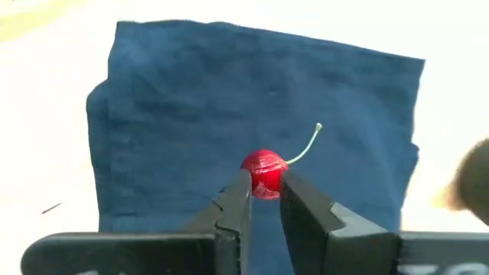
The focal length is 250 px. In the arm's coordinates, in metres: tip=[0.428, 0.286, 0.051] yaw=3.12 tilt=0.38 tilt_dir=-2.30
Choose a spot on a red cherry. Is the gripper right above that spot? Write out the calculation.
Red cherry: pixel (264, 173)
Going straight down, the gripper lands at: (268, 182)
Gap right in the picture ≈ -0.003 m
Gap up in the picture ≈ 0.005 m
Picture right, in the arm's axes = (cos(yaw), sin(yaw)) = (cos(3.12), sin(3.12)) = (-1.000, 0.022)
Picture up, in the arm's axes = (-sin(yaw), cos(yaw)) = (-0.022, -1.000)
Move = gap right * picture right + gap up * picture up = -0.003 * (-1.000, 0.022) + 0.005 * (-0.022, -1.000) = (0.003, -0.005) m
Target = tip + move = (0.428, 0.286) + (0.003, -0.005) = (0.431, 0.281) m
Distance to move = sqrt(0.003^2 + (-0.005)^2) = 0.006 m
Lined up (within 0.02 m)? 0.006 < 0.02, so yes
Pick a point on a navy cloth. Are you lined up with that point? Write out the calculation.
Navy cloth: pixel (252, 114)
Going straight down, the gripper lands at: (268, 182)
Gap right in the picture ≈ 0.005 m, ignoring height (the point only appears left of the landing spot because of the viewpoint)
Gap up in the picture ≈ 0.032 m
Picture right, in the arm's axes = (cos(yaw), sin(yaw)) = (cos(3.12), sin(3.12)) = (-1.000, 0.022)
Picture up, in the arm's axes = (-sin(yaw), cos(yaw)) = (-0.022, -1.000)
Move = gap right * picture right + gap up * picture up = 0.005 * (-1.000, 0.022) + 0.032 * (-0.022, -1.000) = (-0.006, -0.032) m
Target = tip + move = (0.428, 0.286) + (-0.006, -0.032) = (0.422, 0.254) m
Distance to move = sqrt((-0.006)^2 + (-0.032)^2) = 0.033 m
Lined up (within 0.02 m)? 0.033 >= 0.02, so no
